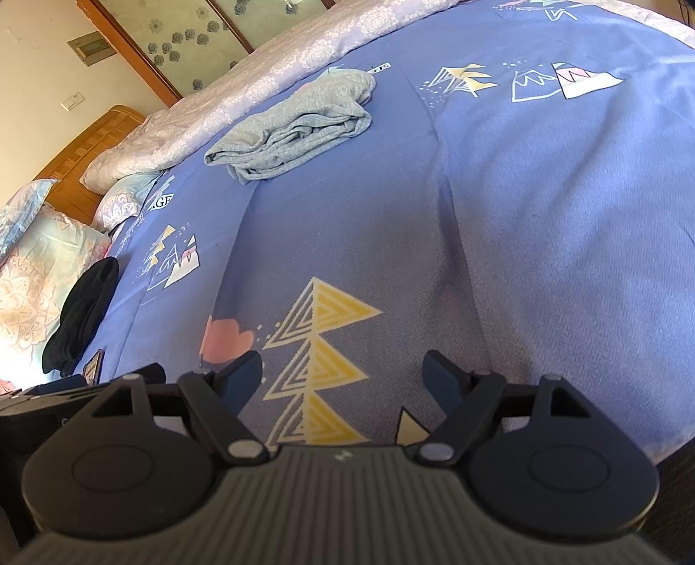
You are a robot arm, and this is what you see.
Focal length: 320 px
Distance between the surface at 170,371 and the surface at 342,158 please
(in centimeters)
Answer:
29.9 centimeters
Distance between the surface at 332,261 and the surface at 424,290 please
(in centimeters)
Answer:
8.9 centimeters
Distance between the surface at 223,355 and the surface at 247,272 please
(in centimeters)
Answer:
9.3 centimeters
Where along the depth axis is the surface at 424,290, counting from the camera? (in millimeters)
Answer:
191 millimeters
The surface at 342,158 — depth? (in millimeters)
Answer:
361 millimeters
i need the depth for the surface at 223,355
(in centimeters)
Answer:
25.3 centimeters
